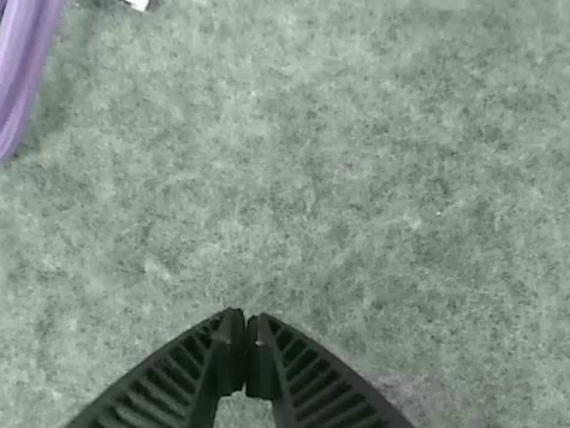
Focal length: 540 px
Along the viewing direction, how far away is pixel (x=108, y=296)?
I'd say 13.2 centimetres.

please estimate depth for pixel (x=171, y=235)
I'd estimate 13.5 centimetres.

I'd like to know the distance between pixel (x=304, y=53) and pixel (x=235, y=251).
It's about 5.5 centimetres.

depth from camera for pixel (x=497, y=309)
The depth is 13.6 centimetres.

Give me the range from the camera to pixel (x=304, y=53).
Depth: 14.5 centimetres.

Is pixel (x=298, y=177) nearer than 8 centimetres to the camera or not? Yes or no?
No.

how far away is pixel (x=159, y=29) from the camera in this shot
Its depth is about 14.3 centimetres.

